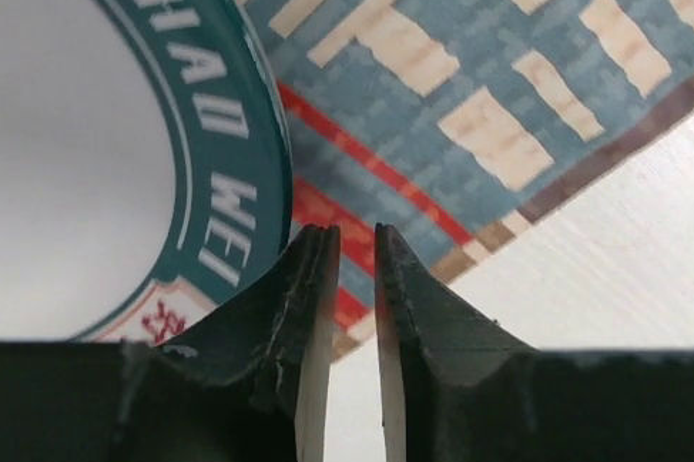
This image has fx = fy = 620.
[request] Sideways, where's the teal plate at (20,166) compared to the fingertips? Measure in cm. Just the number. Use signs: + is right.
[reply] -7.5
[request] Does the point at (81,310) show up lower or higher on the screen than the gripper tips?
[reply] lower
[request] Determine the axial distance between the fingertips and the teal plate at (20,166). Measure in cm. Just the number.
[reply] 0.5
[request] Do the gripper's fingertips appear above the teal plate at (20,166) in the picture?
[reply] no
